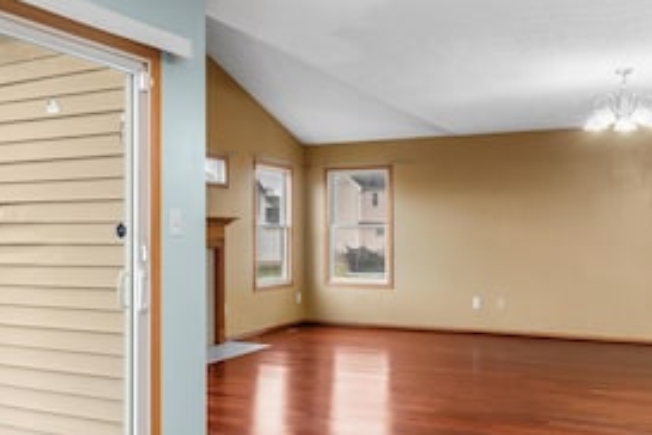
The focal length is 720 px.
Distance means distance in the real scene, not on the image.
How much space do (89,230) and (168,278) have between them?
0.39 meters

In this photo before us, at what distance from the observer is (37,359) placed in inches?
120

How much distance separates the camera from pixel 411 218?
28.1 feet

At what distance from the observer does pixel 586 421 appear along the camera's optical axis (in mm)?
4327

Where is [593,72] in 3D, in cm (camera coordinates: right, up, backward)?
(195, 105, -525)

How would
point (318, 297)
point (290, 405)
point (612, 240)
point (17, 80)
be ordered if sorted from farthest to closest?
point (318, 297) > point (612, 240) > point (290, 405) > point (17, 80)

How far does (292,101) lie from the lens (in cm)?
797

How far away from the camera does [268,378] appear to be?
5623 mm

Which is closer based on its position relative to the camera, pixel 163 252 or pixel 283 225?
pixel 163 252

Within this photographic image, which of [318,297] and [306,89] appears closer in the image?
[306,89]

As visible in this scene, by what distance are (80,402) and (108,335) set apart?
328 mm

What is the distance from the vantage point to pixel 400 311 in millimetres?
8578

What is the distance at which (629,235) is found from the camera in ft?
24.4

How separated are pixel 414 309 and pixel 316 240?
1.50 metres

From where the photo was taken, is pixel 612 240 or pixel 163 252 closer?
pixel 163 252

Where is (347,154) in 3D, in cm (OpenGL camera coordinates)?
(27, 77, -892)

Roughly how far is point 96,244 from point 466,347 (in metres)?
4.86

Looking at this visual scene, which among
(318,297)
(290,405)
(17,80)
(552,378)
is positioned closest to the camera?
(17,80)

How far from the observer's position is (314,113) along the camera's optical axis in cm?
819

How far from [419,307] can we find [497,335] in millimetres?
996

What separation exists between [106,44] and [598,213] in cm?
604

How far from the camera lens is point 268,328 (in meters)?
8.26

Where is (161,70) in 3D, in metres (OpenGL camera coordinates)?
(-0.72, 0.64, -3.19)
